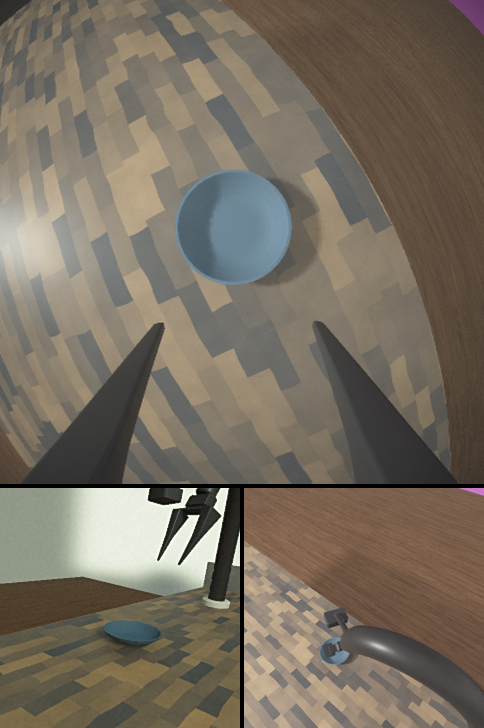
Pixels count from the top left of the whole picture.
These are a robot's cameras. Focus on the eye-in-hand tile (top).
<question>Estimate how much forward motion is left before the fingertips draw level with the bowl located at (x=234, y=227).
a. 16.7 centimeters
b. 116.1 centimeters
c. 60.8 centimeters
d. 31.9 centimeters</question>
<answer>a</answer>
